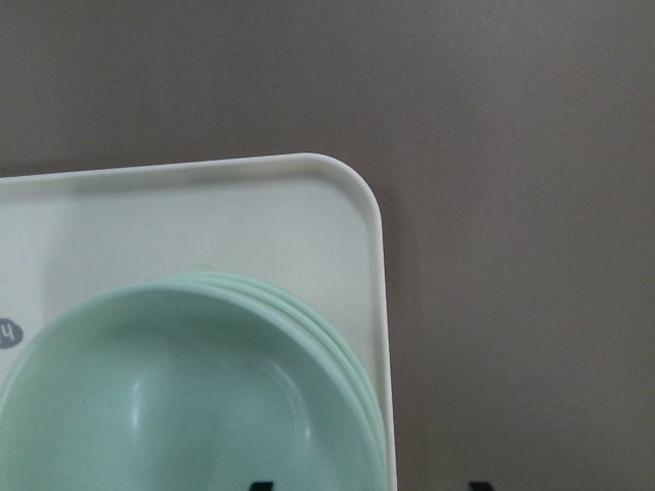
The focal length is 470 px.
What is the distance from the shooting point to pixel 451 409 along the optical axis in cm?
22.9

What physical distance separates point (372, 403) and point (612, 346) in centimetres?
11.5

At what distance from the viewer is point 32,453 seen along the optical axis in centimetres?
18.5

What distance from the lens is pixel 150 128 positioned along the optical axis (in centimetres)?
23.3

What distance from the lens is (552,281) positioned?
0.724 feet

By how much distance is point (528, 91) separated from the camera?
0.708ft

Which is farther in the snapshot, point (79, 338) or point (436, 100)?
point (436, 100)

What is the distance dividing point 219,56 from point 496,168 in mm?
142

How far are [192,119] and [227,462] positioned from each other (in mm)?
162

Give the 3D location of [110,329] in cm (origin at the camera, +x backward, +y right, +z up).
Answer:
(-19.7, -9.1, -3.6)

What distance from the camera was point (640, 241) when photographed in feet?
0.708

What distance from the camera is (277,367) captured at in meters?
0.209

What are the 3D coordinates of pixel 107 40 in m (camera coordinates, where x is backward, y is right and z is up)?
(-0.232, -0.108, 0.100)

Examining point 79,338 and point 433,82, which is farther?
point 433,82

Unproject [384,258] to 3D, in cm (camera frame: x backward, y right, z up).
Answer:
(-22.6, 2.7, -0.7)

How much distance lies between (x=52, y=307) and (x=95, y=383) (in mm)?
66

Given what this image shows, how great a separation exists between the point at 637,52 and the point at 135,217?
246 mm

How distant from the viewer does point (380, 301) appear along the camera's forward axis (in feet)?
0.732

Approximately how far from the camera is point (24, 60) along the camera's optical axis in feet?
0.775
